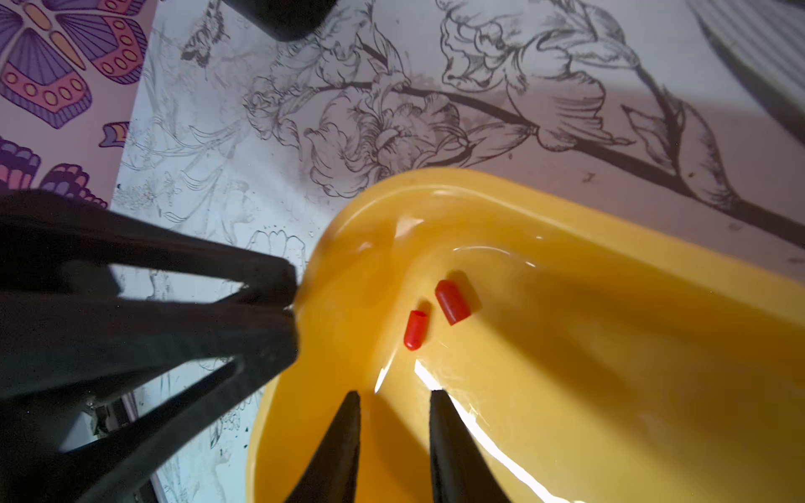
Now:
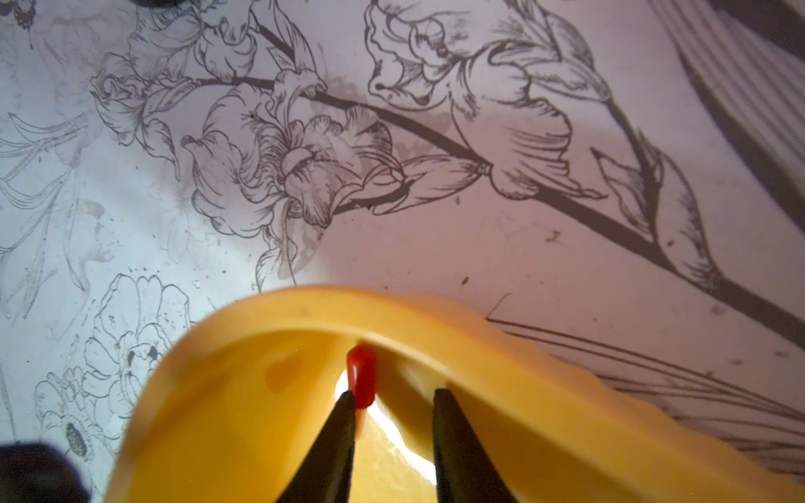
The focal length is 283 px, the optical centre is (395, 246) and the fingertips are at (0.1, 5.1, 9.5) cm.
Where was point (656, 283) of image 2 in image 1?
[678, 208]
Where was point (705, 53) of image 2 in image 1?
[722, 18]
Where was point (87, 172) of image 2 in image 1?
[238, 161]
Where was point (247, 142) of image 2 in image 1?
[351, 128]
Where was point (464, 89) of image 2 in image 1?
[517, 72]
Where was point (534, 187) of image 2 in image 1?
[573, 140]
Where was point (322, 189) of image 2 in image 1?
[405, 157]
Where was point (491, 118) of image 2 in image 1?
[538, 91]
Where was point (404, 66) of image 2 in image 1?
[470, 60]
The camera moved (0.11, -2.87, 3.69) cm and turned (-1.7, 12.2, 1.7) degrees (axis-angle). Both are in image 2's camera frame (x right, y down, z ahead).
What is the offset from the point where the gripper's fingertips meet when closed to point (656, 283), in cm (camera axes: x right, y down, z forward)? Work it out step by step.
Match in image 1: (678, 208)
Lens distortion: small
Without the rotation = (678, 208) rotated by (1.7, -12.2, -1.7) degrees = (577, 200)
Parallax in y = 200 - 283 = -83 px
Pixels from centre = 200 - 246 = -46 px
Depth = (focal length · move down - pixels from centre · move ahead) / parallax = (283 · (-2.87) - (-46) · 3.69) / (-83) = (-812.21 - (-169.74)) / (-83) = -642.47 / (-83) = 7.7 cm
Right of the camera = (x - centre x) · depth / focal length = (656 - 395) · 7.7 / 283 = 7.1 cm
Down from the camera = (y - centre y) · depth / focal length = (283 - 246) · 7.7 / 283 = 1.0 cm
Offset = (right, down, depth) - fingertips = (7.1, 1.0, 7.7) - (0.1, 5.1, 9.5) = (7.0, -4.1, -1.8) cm
Between the fingers? no
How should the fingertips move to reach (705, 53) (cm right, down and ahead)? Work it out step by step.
Match in image 1: (722, 18)
Lens distortion: small
Without the rotation = (722, 18) rotated by (1.7, -12.2, -1.7) degrees = (607, 40)
Parallax in x = 607 - 705 = -98 px
Pixels from centre = 607 - 395 = 212 px
Depth = (focal length · move right - pixels from centre · move ahead) / parallax = (283 · 0.11 - 212 · 3.69) / (-98) = (31.13 - 782.28) / (-98) = -751.15 / (-98) = 7.7 cm
Right of the camera ≈ 8.4 cm
Down from the camera ≈ -4.9 cm
Offset = (right, down, depth) - fingertips = (8.4, -4.9, 7.7) - (0.1, 5.1, 9.5) = (8.3, -10.0, -1.8) cm
Between the fingers? no
